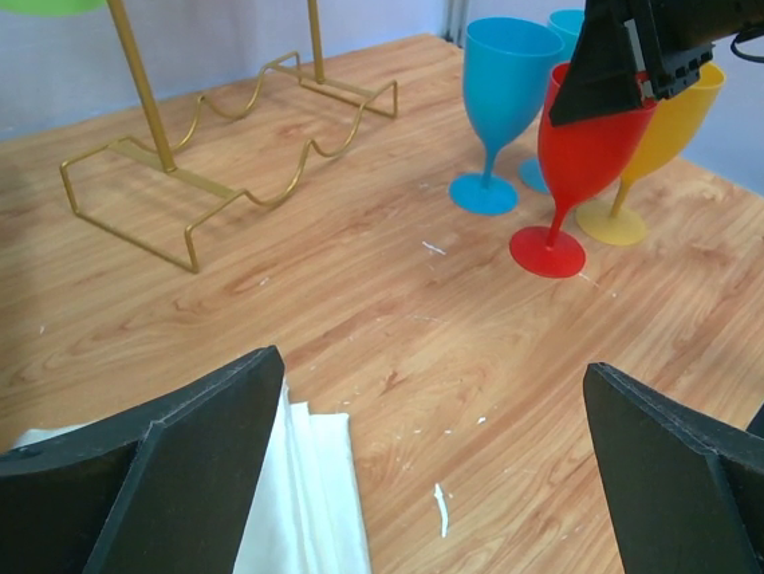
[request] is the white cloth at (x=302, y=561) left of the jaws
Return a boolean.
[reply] true
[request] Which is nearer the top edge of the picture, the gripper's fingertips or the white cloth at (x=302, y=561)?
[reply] the gripper's fingertips
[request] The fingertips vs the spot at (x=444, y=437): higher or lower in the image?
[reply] higher
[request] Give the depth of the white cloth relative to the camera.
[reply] ~275 mm
